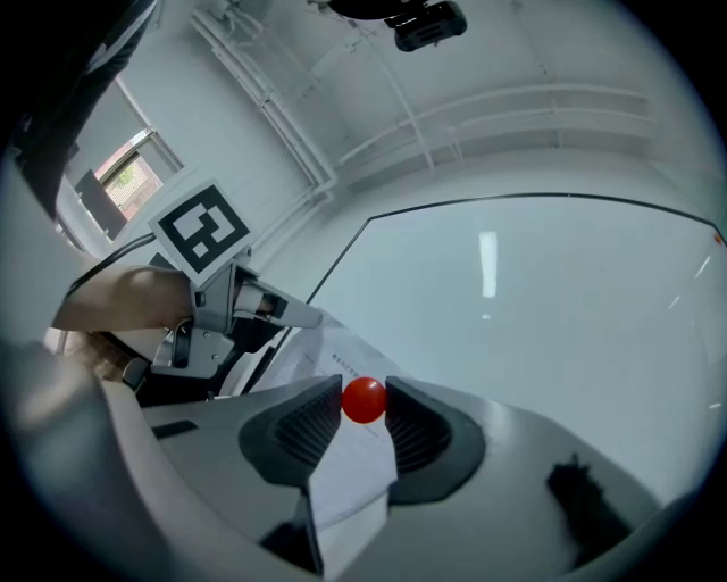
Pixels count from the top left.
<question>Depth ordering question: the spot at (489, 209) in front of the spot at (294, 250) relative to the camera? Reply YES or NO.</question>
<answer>YES</answer>
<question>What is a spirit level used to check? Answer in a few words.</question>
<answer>Whether a surface is level</answer>
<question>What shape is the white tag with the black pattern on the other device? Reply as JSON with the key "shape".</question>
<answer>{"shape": "square"}</answer>
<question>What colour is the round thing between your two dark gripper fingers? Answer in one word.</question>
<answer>Red</answer>
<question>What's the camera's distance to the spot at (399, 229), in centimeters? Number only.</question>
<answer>48</answer>
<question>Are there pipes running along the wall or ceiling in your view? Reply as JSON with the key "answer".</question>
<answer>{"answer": "yes"}</answer>
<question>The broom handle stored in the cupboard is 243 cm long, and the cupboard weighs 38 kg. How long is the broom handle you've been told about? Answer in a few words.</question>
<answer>243 cm</answer>
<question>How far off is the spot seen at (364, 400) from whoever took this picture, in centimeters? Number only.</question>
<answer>9</answer>
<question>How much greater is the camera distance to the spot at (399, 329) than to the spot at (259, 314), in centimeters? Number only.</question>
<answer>12</answer>
